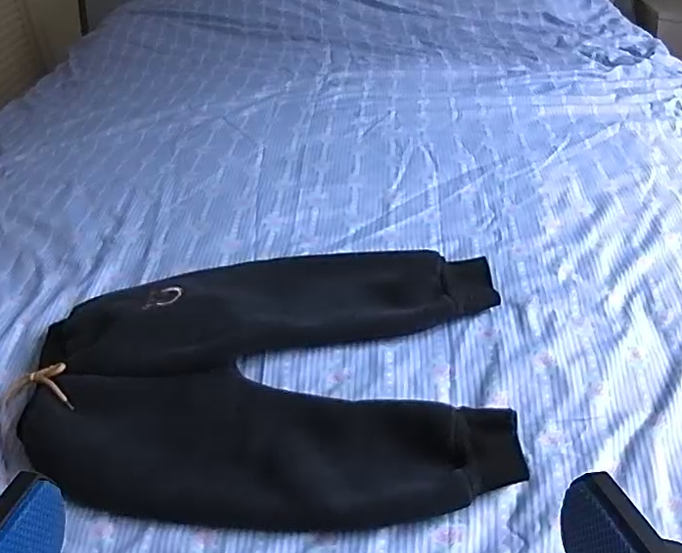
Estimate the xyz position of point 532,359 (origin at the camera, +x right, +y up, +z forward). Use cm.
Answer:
(18.2, -7.8, 54.8)

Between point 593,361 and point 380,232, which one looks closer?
point 593,361

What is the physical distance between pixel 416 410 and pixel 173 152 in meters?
0.677

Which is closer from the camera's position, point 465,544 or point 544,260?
point 465,544

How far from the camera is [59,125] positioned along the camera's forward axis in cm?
117.4

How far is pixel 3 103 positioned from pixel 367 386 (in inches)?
83.88

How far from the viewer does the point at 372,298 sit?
0.611m

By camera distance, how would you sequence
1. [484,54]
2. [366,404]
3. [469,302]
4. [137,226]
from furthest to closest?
[484,54], [137,226], [469,302], [366,404]

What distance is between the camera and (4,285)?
75.2cm

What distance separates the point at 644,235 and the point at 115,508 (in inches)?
26.10

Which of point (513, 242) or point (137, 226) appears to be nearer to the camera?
point (513, 242)

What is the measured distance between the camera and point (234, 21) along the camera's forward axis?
1.454m

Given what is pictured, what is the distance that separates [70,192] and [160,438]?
0.586 meters

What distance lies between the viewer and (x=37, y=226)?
2.828 feet

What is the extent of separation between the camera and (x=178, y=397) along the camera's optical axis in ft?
1.749

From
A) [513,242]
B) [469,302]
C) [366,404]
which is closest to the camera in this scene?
[366,404]

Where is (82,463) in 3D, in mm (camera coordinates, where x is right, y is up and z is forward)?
(-229, -166, 482)

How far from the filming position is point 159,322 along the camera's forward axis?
58.3 centimetres

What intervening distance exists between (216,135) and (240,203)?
0.767ft

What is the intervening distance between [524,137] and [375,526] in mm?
672

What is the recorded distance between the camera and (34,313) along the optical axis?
0.703m

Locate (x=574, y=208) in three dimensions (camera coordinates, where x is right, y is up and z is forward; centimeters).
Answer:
(30.8, 9.0, 74.8)

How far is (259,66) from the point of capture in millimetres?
1243
